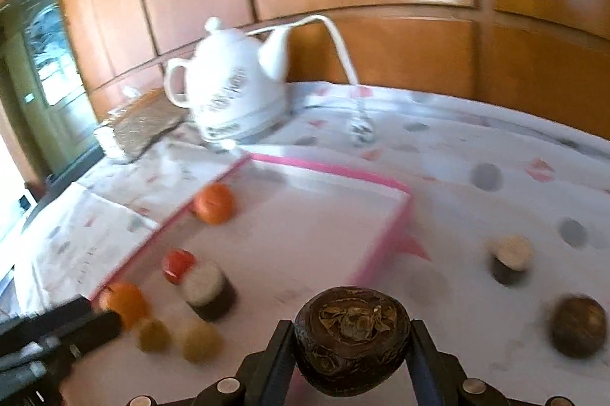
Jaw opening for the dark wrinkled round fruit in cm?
4.0 centimeters
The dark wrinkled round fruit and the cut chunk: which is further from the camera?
The cut chunk
